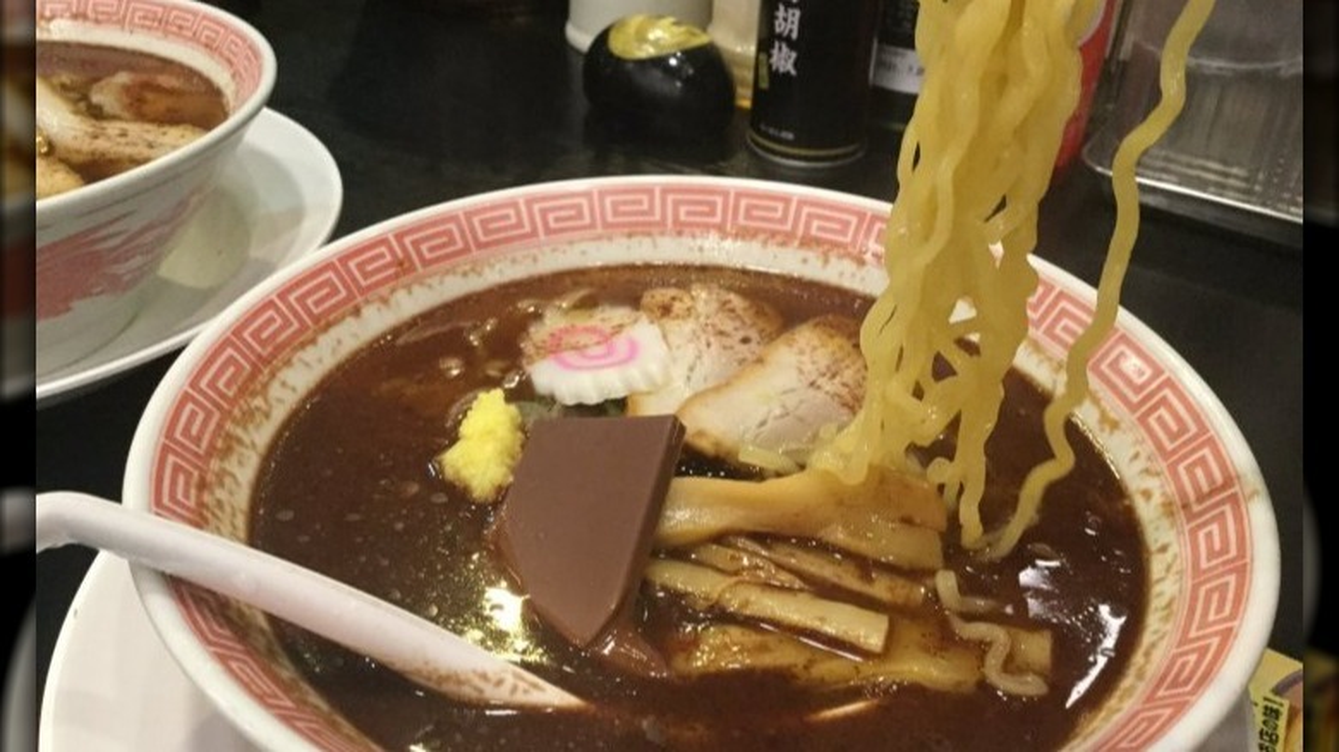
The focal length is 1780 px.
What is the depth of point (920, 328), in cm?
34.7
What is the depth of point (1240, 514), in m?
0.334
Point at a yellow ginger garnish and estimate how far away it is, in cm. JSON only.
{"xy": [484, 447], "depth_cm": 37.0}
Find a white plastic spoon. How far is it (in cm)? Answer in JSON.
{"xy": [294, 600], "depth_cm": 31.1}
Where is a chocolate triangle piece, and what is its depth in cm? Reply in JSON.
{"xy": [586, 514], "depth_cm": 34.0}
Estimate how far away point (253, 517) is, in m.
0.354
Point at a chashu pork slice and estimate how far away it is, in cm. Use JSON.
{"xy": [783, 394], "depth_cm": 39.0}
